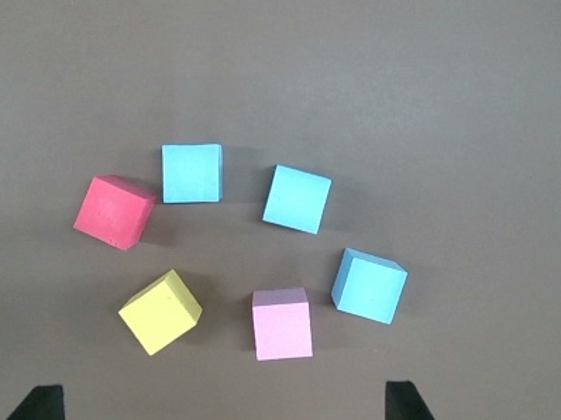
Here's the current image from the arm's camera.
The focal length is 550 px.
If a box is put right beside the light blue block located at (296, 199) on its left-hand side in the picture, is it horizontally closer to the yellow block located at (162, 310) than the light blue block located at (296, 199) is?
Yes.

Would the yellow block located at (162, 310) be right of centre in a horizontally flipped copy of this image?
Yes.

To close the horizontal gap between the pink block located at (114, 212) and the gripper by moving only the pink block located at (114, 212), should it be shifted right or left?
Right.

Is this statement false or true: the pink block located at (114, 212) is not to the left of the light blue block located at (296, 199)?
False.

